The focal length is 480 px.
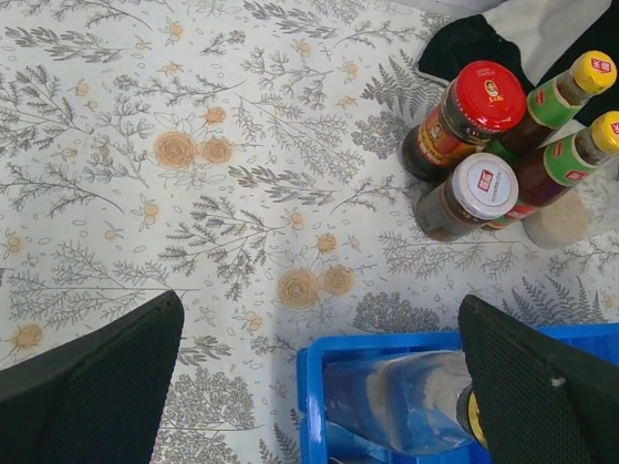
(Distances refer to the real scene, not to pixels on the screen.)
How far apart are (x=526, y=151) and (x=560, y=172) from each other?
5.5 centimetres

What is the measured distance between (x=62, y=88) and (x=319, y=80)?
0.259 meters

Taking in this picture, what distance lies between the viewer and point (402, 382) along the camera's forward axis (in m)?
0.262

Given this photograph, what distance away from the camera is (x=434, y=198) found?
0.463 meters

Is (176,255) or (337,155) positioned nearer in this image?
(176,255)

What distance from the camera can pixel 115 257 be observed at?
1.427ft

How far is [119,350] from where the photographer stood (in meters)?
0.103

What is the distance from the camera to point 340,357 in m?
0.380

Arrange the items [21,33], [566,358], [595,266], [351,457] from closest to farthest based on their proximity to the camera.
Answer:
1. [566,358]
2. [351,457]
3. [21,33]
4. [595,266]

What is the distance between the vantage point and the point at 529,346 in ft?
0.319

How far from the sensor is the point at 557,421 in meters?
0.084

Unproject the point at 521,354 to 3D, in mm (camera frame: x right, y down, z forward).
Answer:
(45, 26, 99)

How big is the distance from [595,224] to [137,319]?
0.465 meters

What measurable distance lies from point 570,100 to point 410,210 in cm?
18.6

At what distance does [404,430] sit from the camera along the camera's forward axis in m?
0.250

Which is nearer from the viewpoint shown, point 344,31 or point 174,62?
point 174,62

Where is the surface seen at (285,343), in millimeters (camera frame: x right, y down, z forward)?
(-22, 104, 442)

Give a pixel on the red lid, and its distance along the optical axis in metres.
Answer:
[489,96], 0.399 metres
